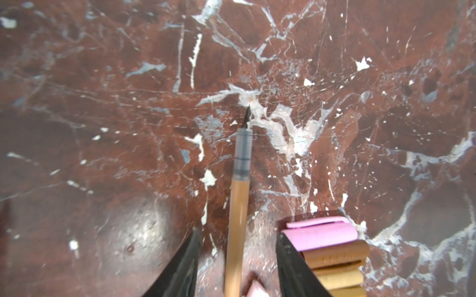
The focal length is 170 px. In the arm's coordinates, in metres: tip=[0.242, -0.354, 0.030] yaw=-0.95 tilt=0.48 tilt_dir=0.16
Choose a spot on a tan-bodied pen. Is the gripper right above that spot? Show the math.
Tan-bodied pen: pixel (240, 182)
Spot straight below the gripper: (229, 228)
Error right in the image ≈ 0.007 m
Error up in the image ≈ 0.030 m
Image right, in the arm's axes = (cos(yaw), sin(yaw)) = (cos(-0.95), sin(-0.95)) = (0.582, -0.813)
Image up, in the arm's axes = (-sin(yaw), cos(yaw)) = (0.813, 0.582)
Move = error right × image right + error up × image up = 0.007 × (0.582, -0.813) + 0.030 × (0.813, 0.582) = (0.028, 0.012) m
Target = tip + move = (0.242, -0.354) + (0.028, 0.012) = (0.270, -0.342) m
Length of the move = √(0.028² + 0.012²) = 0.030 m
Lined up (within 0.02 m)? 0.030 ≥ 0.02, so no
